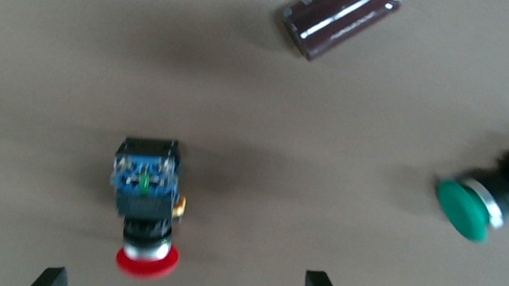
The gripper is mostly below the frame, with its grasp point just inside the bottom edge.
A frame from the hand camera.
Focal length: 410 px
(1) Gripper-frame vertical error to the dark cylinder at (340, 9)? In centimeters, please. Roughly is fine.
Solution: Move the gripper 11 centimeters up.
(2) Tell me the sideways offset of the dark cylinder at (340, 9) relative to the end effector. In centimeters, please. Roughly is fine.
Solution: I'd say 7 centimeters to the right.
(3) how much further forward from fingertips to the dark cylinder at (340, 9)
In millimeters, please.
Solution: 42 millimeters along the approach axis.
